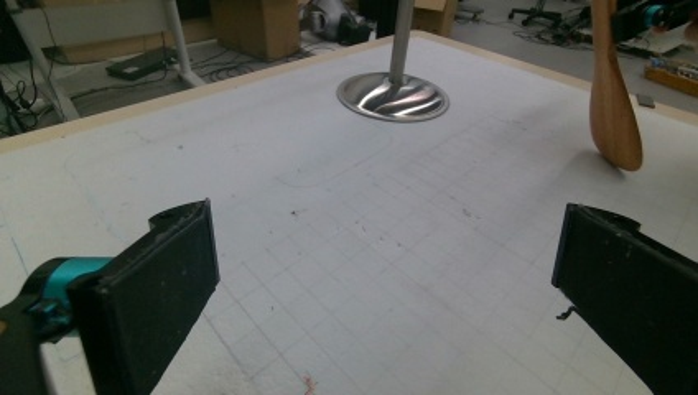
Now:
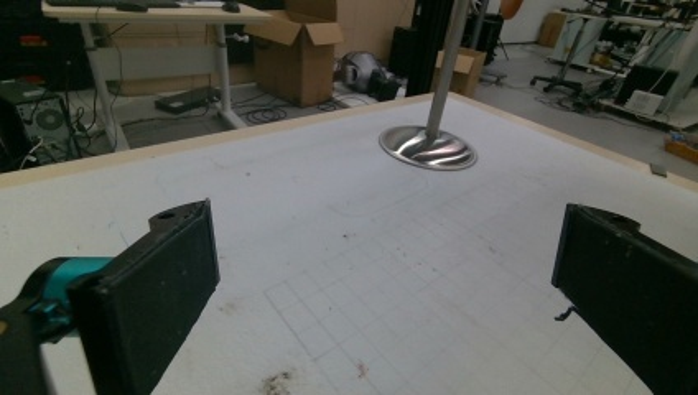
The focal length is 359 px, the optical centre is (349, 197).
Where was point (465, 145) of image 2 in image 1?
[435, 91]
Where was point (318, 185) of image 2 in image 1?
[264, 152]
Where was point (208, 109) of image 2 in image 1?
[166, 72]
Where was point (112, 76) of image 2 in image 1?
[47, 42]
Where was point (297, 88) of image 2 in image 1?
[261, 40]
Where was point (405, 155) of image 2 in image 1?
[368, 108]
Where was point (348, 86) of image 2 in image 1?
[316, 35]
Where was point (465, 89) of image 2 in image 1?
[440, 29]
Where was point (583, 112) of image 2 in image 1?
[563, 44]
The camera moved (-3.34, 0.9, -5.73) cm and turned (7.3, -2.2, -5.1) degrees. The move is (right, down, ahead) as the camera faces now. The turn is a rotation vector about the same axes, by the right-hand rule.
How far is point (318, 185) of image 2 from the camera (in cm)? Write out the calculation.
Same point in image 1: (264, 152)
Lens distortion: small
Corrected for the turn = (264, 152) rotated by (-7.3, 2.2, 5.1) degrees = (281, 191)
Disparity in x = 281 - 318 = -37 px
Pixels from centre = 281 - 349 = -68 px
Depth = (focal length * move right - pixels from centre * move ahead) / disparity = (359 * (-3.34) - (-68) * (-5.73)) / (-37) = (-1199.06 - 389.64) / (-37) = -1588.7 / (-37) = 42.9 cm
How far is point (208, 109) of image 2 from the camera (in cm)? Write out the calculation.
Same point in image 1: (166, 72)
Lens distortion: small
Corrected for the turn = (166, 72) rotated by (-7.3, 2.2, 5.1) degrees = (199, 109)
Disparity in x = 199 - 208 = -9 px, too small to triangulate
Depth by eye: about 227.0 cm
